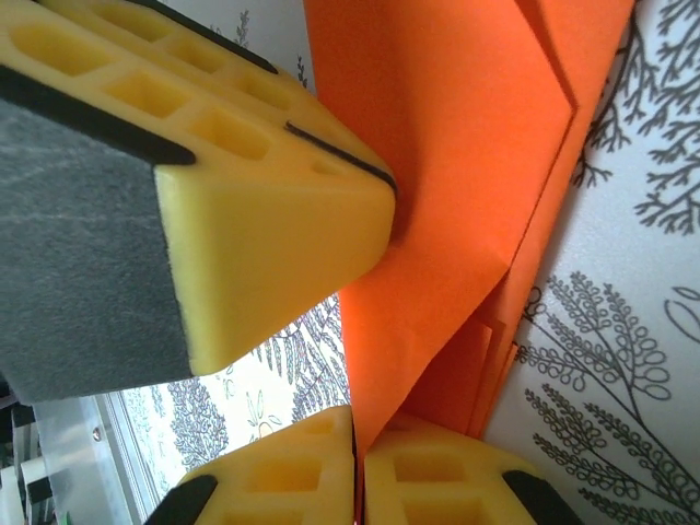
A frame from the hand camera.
depth of the spot at pixel (x=111, y=70)
=> 5.5 centimetres.
Looking at this photo, is the spot at pixel (x=116, y=470) farther from the camera than the spot at pixel (x=263, y=271)? (yes/no)
=> Yes.
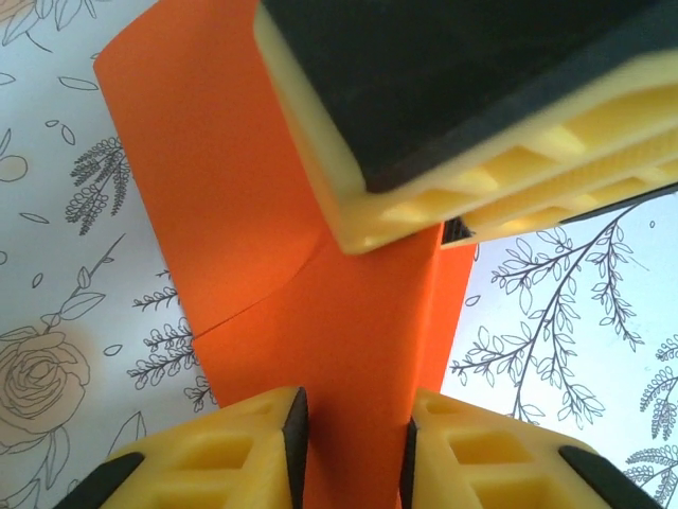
depth of the spot at pixel (x=56, y=279)
=> 11.6 centimetres.
Looking at this photo, is the spot at pixel (x=377, y=347) farther from the camera than the spot at pixel (x=74, y=118)? (yes/no)
=> No.
